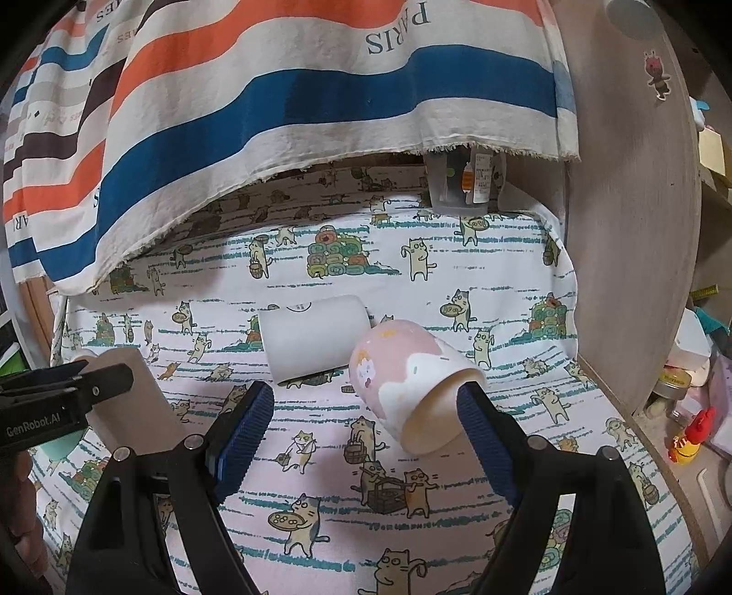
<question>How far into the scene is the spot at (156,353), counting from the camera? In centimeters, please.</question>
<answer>The camera is 36.0 cm from the spot at (156,353).</answer>
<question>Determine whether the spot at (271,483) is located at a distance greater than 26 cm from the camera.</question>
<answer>Nope</answer>
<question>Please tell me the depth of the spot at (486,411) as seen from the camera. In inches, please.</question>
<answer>Depth: 3.4 in.</answer>
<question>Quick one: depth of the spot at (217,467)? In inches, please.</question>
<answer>The depth is 2.4 in.</answer>
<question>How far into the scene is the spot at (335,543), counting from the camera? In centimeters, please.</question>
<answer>About 13.4 cm.</answer>
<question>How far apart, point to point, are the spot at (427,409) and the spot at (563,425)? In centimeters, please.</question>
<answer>About 14.1 cm apart.</answer>
